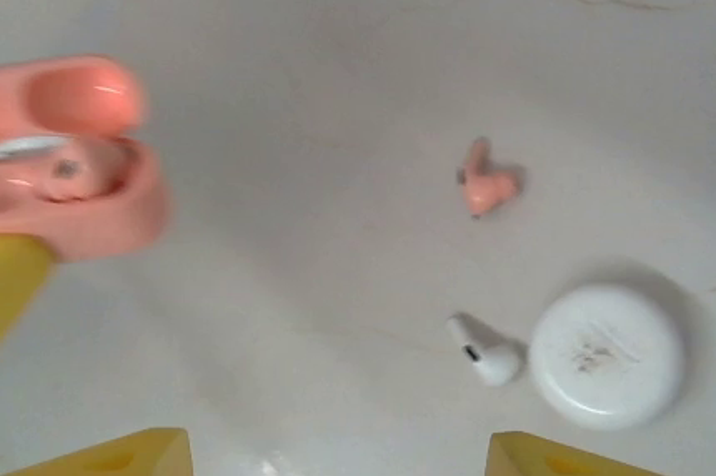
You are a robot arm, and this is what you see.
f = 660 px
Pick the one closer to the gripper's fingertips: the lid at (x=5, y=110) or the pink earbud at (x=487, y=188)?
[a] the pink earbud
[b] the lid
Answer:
b
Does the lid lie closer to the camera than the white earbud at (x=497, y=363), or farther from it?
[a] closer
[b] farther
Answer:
a
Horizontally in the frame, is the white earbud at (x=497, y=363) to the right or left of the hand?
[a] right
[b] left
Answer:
a
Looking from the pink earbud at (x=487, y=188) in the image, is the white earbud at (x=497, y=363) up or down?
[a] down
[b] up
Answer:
a
